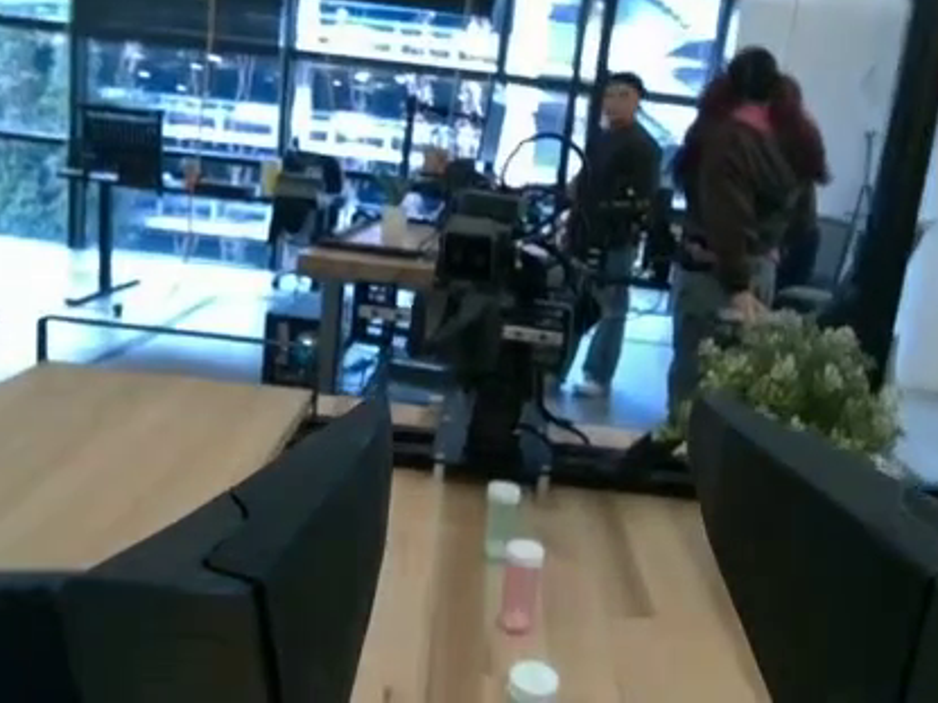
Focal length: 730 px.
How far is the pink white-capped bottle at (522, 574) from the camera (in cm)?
53.8
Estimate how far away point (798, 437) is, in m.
0.089
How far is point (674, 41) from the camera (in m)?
4.310
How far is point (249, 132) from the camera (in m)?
4.176
